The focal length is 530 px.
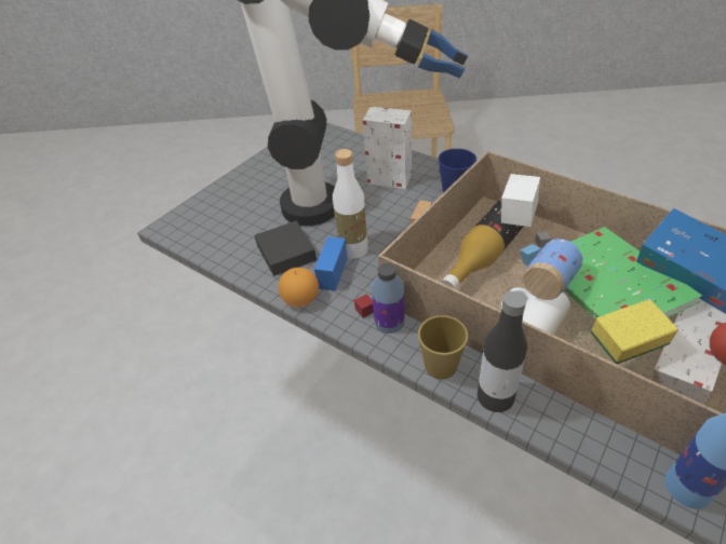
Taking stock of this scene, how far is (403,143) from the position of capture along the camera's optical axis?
1165mm

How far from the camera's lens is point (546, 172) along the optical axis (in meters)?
1.064

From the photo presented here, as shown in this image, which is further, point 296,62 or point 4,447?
point 4,447

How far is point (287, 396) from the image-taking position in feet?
6.321

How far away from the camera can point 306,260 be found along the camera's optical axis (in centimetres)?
108.1

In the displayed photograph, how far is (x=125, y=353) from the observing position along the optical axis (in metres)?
2.126

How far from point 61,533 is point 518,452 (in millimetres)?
1432

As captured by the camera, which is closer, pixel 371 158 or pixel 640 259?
pixel 640 259

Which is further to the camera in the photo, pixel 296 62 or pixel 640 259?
pixel 296 62

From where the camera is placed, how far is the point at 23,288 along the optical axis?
2.433 meters

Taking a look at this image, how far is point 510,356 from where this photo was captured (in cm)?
71.7

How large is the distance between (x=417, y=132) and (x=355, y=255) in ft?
4.488

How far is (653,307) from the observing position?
2.572 ft

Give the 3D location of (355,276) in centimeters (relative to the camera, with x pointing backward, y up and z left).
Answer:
(-105.3, -0.9, 1.4)

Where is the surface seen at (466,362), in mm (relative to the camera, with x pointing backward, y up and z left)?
(-888, -153, -175)

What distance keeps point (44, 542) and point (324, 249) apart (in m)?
1.358

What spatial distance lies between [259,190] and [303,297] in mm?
426

